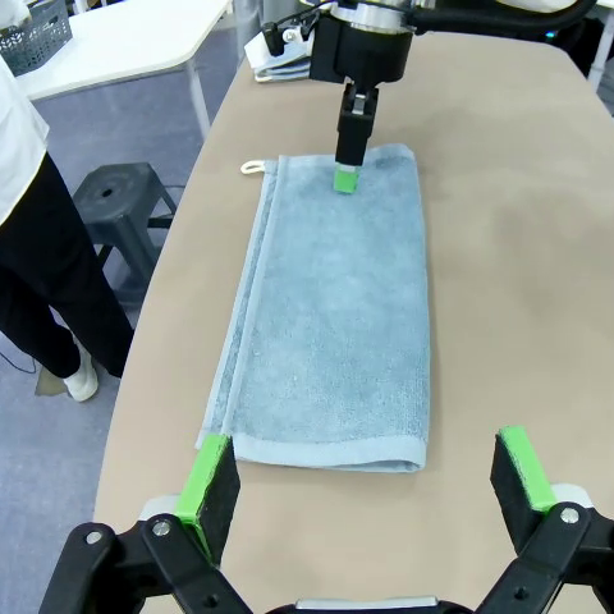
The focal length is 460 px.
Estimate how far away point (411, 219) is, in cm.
46.6
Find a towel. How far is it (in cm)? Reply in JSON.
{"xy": [329, 308], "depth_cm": 40.8}
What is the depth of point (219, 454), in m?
0.117
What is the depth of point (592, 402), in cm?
35.8
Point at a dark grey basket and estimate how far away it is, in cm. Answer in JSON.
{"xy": [27, 28], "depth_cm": 77.8}
